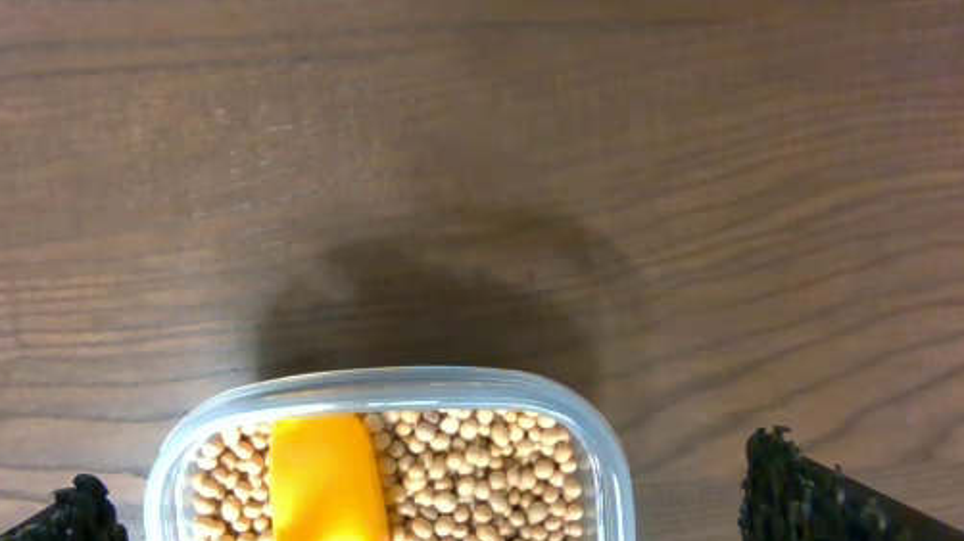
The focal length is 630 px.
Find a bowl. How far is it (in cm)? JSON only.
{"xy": [383, 390], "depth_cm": 20.1}
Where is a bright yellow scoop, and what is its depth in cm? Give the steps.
Pixel: (327, 501)
Edge pixels: (274, 528), (386, 531)
Span in pixels = √((386 − 274)² + (531 − 528)²) = 112 px
Physical span ≈ 3.6 cm
Depth = focal length × physical span / span in pixels = 630 × 3.6 / 112 = 20.2 cm
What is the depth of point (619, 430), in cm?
27.0
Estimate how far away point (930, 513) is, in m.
0.269
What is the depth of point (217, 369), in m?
0.273
